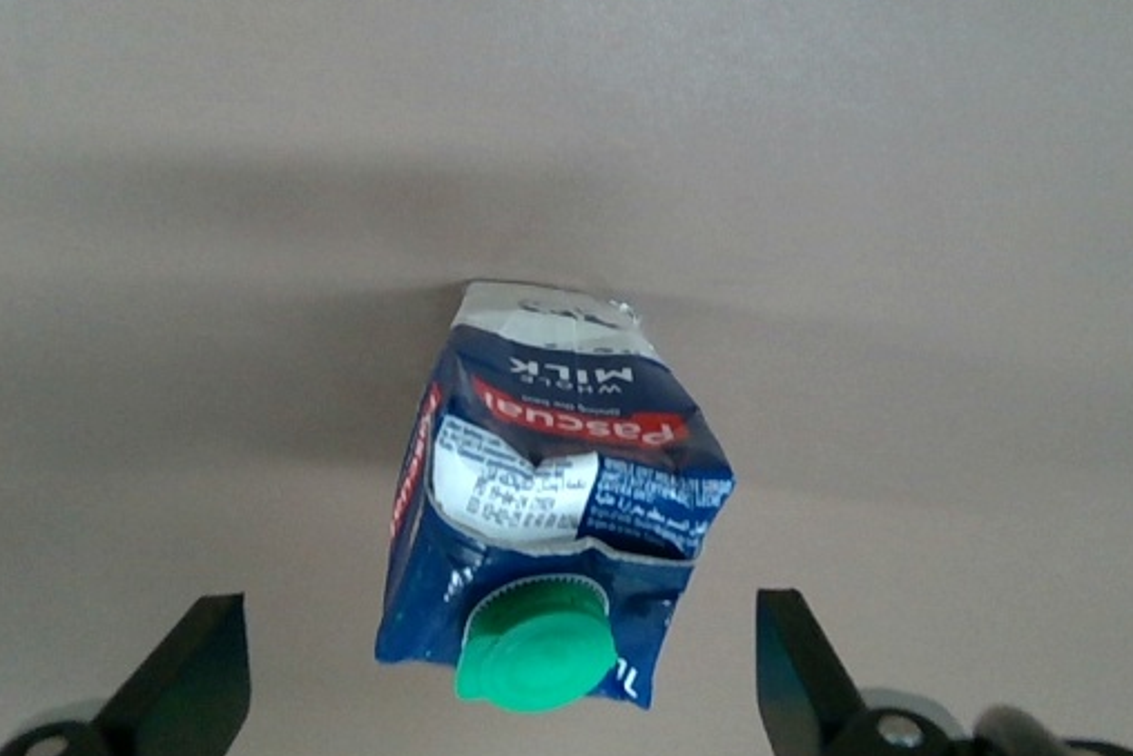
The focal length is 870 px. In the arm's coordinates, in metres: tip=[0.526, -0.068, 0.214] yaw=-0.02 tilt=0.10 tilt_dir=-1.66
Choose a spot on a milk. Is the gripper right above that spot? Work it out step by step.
Milk: at (554, 467)
Where the gripper would land: (505, 568)
Offset right in the picture ~ 0.011 m
Offset up in the picture ~ 0.021 m
Picture right, in the arm's axes = (cos(yaw), sin(yaw)) = (cos(-0.02), sin(-0.02)) = (1.000, -0.020)
Picture up, in the arm's axes = (-sin(yaw), cos(yaw)) = (0.020, 1.000)
Move = offset right * picture right + offset up * picture up = 0.011 * (1.000, -0.020) + 0.021 * (0.020, 1.000) = (0.011, 0.021) m
Target = tip + move = (0.526, -0.068) + (0.011, 0.021) = (0.537, -0.047) m
Distance to move = sqrt(0.011**2 + 0.021**2) = 0.024 m
Lined up (within 0.02 m)? 0.024 >= 0.02, so no
